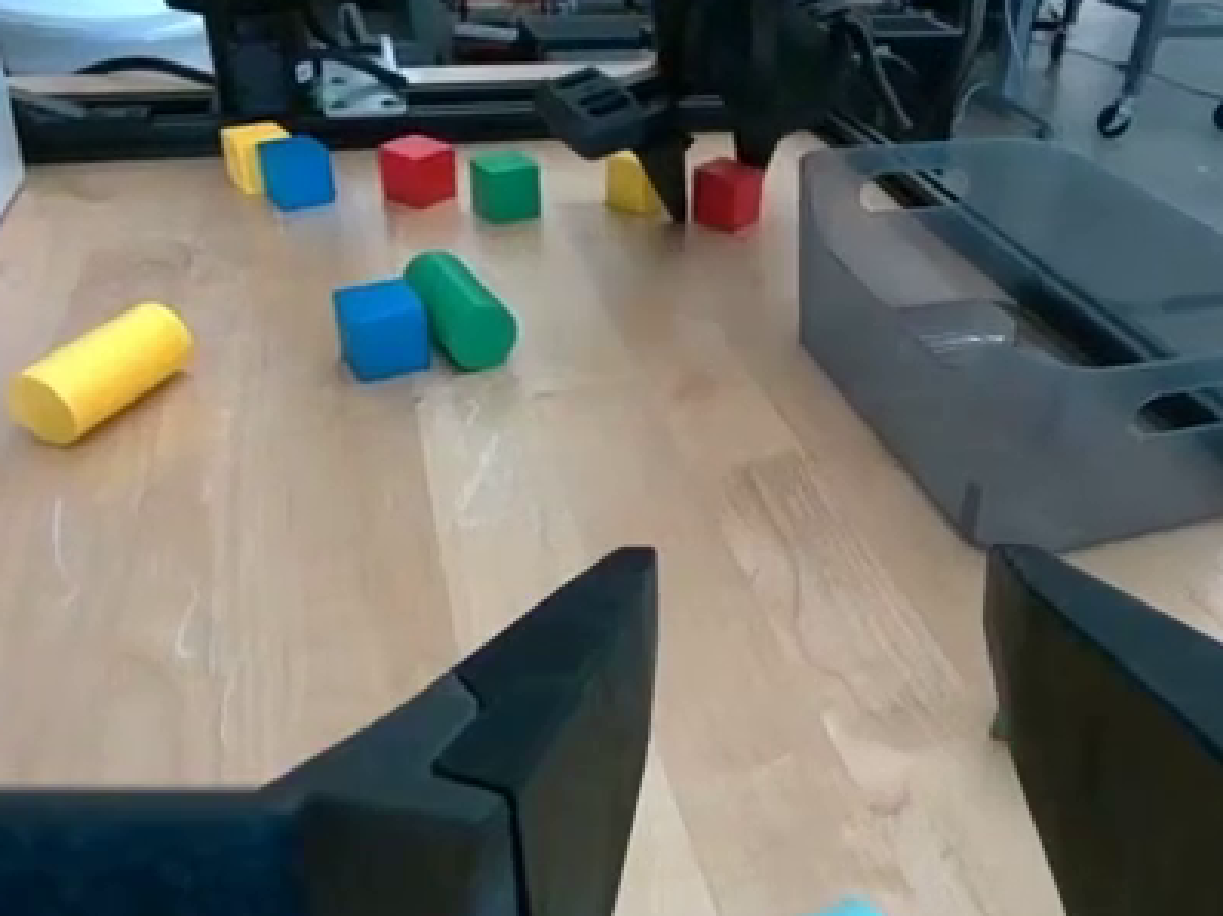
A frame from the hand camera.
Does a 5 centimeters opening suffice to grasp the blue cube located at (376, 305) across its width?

Yes

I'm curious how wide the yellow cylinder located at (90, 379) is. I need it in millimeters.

It measures about 30 millimeters.

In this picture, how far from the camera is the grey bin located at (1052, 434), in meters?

Maybe 0.312 meters.

